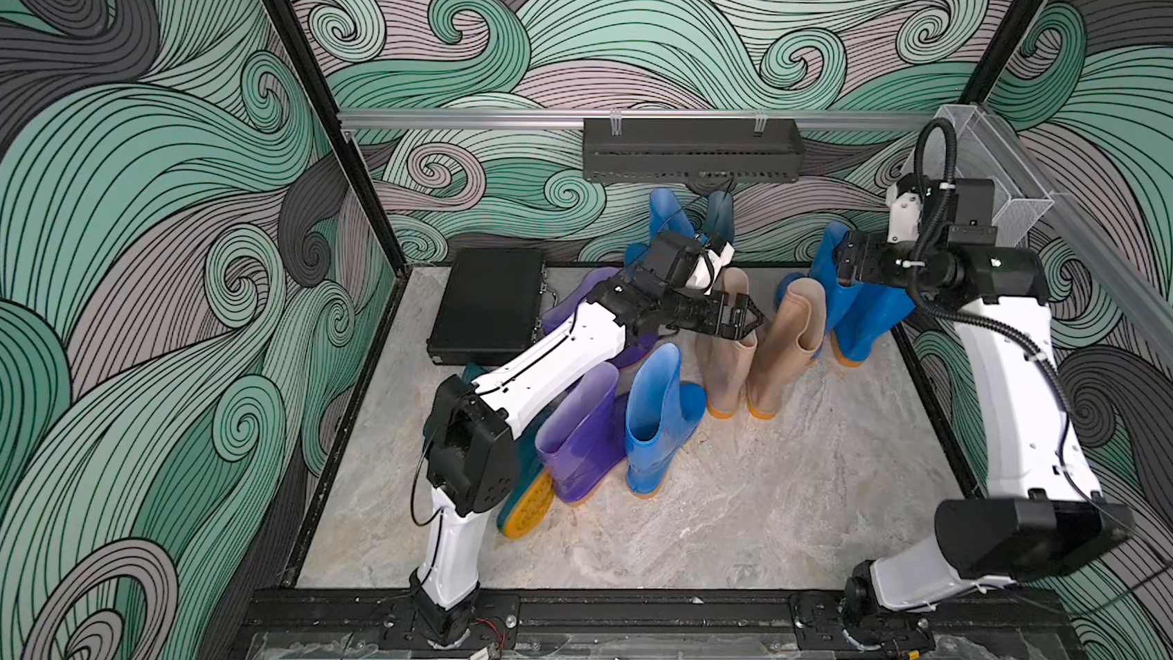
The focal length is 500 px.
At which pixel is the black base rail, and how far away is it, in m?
(276, 620), 0.759 m
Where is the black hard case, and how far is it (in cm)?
(493, 299), 109.8 cm
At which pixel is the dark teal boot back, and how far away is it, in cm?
(719, 224), 103.6 cm
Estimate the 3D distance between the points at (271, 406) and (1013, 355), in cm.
100.2
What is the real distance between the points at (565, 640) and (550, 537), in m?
0.149
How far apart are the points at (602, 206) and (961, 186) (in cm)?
75.1
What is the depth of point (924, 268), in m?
0.533
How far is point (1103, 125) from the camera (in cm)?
70.8
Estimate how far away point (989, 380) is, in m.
0.464
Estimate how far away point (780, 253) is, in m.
1.254
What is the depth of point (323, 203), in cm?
97.1
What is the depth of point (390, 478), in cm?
89.7
